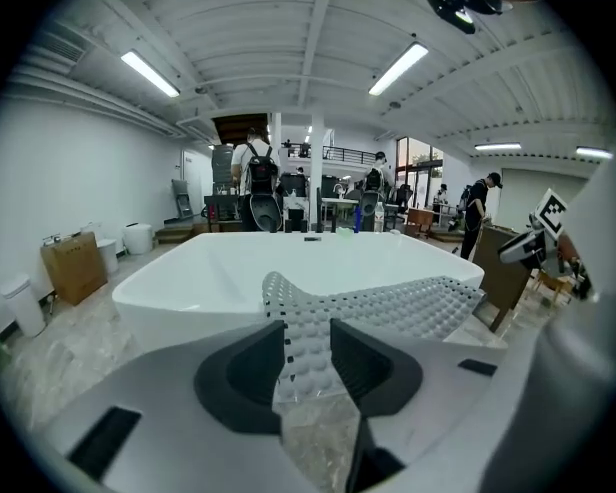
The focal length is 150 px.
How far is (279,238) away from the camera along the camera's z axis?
91.3 cm

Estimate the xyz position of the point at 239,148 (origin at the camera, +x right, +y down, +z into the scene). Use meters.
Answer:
(-0.729, -1.055, 1.373)

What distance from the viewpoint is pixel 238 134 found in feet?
9.80

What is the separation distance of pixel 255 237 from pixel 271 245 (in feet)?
0.36

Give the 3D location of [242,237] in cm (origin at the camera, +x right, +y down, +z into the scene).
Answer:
(-39.9, -5.6, 87.5)

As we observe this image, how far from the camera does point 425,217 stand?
3.21 meters

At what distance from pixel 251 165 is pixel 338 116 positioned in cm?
267.0

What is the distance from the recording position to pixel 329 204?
3.00 m

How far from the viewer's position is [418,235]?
11.554ft

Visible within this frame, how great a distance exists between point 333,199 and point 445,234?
328.9 cm

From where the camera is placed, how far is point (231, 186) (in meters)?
2.62

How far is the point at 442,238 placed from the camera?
312.6 centimetres

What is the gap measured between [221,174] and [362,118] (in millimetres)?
3234

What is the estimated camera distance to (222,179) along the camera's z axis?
271.9 cm

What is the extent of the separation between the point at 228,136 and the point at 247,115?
76.7 cm

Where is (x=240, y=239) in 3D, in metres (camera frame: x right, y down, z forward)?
(-0.414, -0.044, 0.878)

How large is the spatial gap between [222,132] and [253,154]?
2753 mm

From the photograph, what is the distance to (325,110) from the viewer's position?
97.42 inches
